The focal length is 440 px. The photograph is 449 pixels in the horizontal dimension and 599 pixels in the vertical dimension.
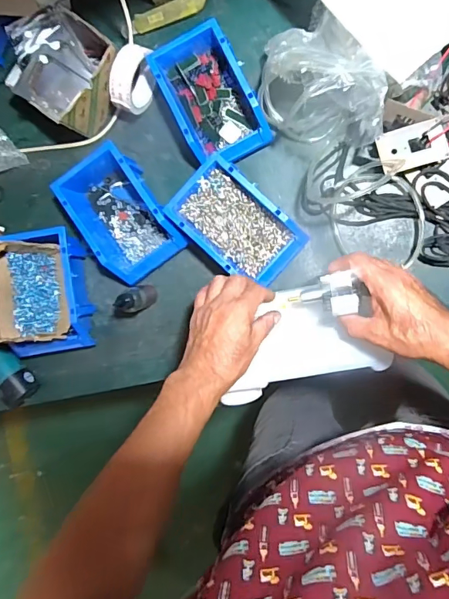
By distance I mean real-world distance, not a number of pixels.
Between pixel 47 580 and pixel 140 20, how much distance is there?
0.696 metres

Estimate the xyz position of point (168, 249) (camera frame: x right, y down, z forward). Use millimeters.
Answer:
(-85, -79, 680)

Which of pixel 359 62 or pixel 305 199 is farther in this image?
pixel 305 199

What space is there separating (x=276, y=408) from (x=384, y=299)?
0.510 m

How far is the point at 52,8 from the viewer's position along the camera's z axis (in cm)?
59.1

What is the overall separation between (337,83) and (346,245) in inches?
9.64

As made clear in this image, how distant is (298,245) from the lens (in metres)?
0.635

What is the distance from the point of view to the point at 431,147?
56.2 cm

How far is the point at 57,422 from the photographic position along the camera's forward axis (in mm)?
1484

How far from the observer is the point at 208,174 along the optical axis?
0.620 m

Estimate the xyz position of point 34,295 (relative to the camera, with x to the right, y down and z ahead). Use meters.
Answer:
(-0.284, -0.011, 0.688)

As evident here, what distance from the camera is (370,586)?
0.268m

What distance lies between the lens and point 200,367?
48.7 cm

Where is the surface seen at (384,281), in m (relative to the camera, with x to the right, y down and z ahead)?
(0.168, -0.020, 0.451)

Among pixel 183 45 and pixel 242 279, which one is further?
pixel 183 45

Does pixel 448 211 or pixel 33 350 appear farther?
pixel 33 350

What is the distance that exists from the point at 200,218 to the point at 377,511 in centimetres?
43.9

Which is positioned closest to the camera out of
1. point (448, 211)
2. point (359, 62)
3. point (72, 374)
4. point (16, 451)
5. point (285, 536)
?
point (285, 536)

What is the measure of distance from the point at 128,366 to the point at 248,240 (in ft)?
0.920

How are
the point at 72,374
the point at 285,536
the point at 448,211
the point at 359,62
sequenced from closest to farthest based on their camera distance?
the point at 285,536
the point at 359,62
the point at 448,211
the point at 72,374

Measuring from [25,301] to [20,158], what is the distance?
239 mm

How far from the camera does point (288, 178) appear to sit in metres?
0.663

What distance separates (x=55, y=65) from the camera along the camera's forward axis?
1.964 ft
